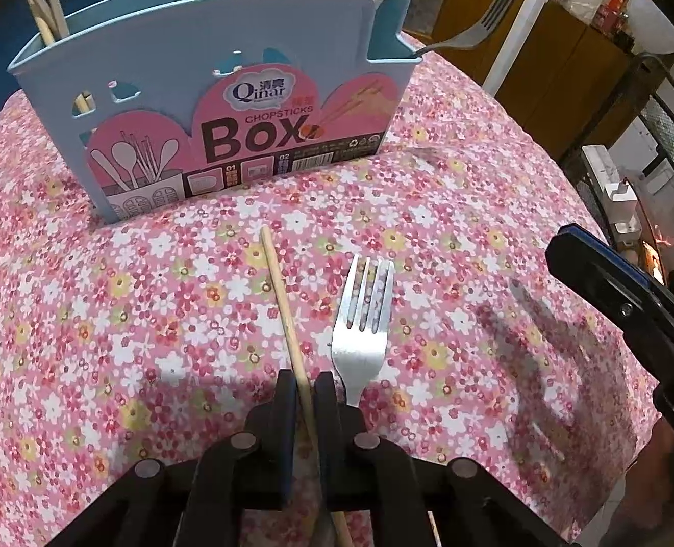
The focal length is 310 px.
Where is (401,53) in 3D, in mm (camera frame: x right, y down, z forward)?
(41, -132, 151)

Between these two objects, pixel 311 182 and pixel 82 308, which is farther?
pixel 311 182

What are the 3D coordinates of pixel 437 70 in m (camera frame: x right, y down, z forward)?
(0.117, -0.231, 0.289)

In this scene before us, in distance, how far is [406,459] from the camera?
7.0 centimetres

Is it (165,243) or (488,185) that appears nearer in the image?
(165,243)

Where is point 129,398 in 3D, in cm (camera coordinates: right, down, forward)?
(-8.6, 5.1, 10.3)

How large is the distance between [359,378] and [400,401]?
0.022 metres

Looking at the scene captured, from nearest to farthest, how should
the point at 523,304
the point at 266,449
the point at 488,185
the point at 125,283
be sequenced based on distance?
the point at 266,449
the point at 125,283
the point at 523,304
the point at 488,185

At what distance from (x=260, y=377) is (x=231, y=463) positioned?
2.19 inches

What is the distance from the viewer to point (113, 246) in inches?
5.18

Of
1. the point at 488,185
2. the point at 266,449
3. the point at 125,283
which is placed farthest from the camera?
the point at 488,185

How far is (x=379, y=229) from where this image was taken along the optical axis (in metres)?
0.165

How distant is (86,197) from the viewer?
0.154 m

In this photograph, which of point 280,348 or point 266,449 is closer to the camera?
point 266,449

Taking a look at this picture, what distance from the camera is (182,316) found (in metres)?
0.124

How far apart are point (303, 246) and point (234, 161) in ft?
0.190

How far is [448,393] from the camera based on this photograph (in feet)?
0.429

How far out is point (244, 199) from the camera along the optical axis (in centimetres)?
15.7

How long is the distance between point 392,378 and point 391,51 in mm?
184

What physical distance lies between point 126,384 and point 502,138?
332mm

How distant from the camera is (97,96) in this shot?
80mm

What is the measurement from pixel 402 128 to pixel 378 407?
210mm

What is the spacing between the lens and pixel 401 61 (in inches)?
5.23
